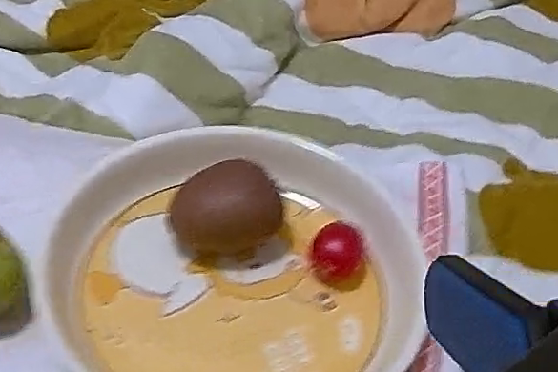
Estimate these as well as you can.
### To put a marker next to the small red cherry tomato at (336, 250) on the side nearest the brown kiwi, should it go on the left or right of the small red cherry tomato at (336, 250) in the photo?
left

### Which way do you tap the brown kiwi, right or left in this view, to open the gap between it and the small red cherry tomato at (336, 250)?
left

